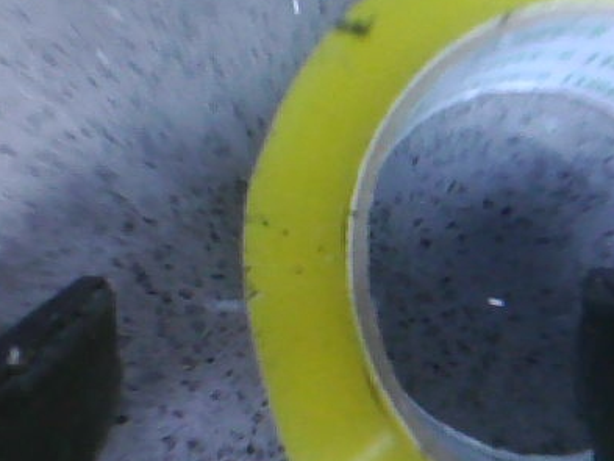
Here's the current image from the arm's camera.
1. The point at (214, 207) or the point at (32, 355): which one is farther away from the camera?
The point at (214, 207)
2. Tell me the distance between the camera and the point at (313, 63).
Around 11.9 cm
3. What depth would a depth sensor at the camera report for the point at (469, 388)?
Around 15.3 cm
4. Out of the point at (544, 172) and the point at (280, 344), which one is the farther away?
The point at (544, 172)
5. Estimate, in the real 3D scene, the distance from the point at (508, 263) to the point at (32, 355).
Around 9.7 cm
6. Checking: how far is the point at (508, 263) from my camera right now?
Around 15.4 cm
